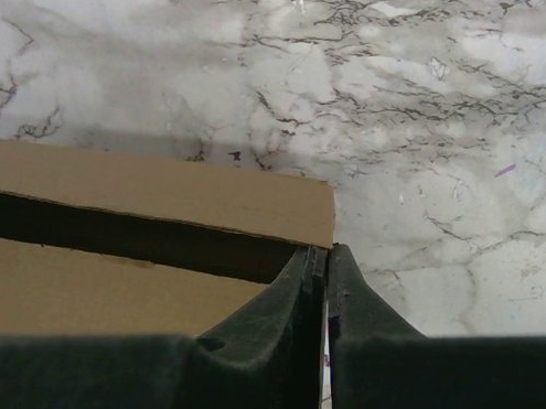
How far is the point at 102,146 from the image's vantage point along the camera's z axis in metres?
0.273

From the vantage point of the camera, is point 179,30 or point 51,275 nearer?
point 51,275

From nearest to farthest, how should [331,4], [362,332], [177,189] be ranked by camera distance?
[362,332]
[177,189]
[331,4]

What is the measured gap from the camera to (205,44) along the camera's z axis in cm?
24.6

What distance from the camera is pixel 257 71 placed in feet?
0.805

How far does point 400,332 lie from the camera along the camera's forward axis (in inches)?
3.05

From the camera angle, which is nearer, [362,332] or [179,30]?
[362,332]

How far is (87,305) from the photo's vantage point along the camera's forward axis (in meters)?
0.182

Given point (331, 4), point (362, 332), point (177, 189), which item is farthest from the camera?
point (331, 4)

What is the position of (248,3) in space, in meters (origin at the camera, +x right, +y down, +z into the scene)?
(-0.011, -0.098, 0.236)

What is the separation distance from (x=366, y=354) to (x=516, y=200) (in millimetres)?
246

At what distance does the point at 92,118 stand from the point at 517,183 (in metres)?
0.230

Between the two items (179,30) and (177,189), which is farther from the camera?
(179,30)

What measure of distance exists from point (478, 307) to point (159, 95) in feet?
0.699

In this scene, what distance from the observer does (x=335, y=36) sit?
23.3 centimetres

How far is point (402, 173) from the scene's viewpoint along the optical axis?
0.820ft

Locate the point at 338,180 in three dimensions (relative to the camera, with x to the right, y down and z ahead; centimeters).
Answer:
(3.6, -1.3, 25.7)

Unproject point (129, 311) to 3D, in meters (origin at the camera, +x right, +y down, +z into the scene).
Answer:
(-0.050, 0.038, 0.180)

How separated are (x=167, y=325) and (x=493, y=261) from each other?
0.592 ft

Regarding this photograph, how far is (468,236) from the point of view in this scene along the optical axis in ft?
0.836

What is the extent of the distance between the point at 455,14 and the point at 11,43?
224 millimetres

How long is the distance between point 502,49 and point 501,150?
0.052 meters

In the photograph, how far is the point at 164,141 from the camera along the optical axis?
0.873 feet
